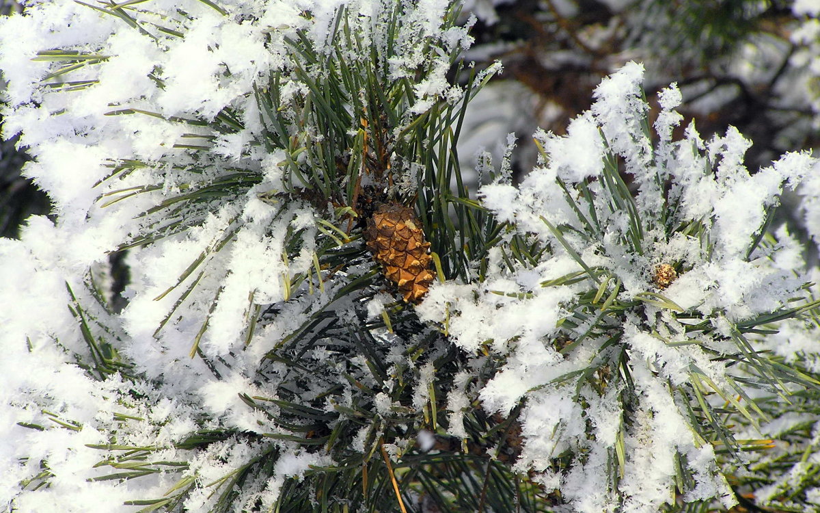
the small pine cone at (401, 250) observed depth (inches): 12
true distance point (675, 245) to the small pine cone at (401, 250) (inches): 4
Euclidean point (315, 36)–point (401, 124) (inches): 2
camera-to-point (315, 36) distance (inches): 11
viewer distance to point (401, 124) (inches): 12
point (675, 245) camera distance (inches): 11
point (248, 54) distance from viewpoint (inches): 10
